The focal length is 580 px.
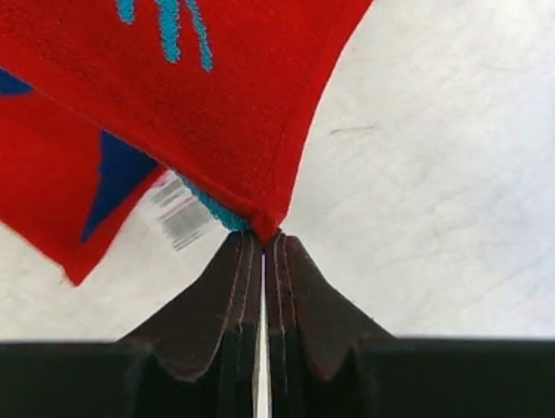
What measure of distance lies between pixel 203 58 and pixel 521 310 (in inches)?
10.24

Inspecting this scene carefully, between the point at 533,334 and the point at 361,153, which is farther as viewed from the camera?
the point at 533,334

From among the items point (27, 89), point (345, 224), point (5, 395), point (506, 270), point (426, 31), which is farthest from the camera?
point (506, 270)

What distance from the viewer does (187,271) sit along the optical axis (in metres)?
0.271

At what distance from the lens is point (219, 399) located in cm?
4.4

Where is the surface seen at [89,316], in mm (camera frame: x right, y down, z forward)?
(-85, 48, 265)

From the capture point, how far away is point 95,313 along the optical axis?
0.265 m

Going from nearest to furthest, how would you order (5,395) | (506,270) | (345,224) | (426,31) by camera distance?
(5,395) < (426,31) < (345,224) < (506,270)

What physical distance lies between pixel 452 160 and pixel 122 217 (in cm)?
16.2

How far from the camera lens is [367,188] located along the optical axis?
28.3 centimetres

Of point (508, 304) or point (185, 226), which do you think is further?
point (508, 304)

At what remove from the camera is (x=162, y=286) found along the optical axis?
0.270 metres

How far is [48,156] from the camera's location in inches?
8.78

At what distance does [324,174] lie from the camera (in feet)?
0.887

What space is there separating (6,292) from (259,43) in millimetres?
149

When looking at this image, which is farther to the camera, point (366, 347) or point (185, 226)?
point (185, 226)

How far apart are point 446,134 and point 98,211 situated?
16.6cm

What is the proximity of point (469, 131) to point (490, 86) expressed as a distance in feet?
0.077

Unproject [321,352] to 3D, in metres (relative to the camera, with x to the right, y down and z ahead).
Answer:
(0.005, 0.017, 0.073)

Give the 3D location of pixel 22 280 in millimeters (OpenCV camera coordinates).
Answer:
(-108, 30, 246)

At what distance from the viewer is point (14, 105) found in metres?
0.213

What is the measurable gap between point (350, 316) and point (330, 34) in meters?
0.171

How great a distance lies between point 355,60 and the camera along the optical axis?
0.248 meters
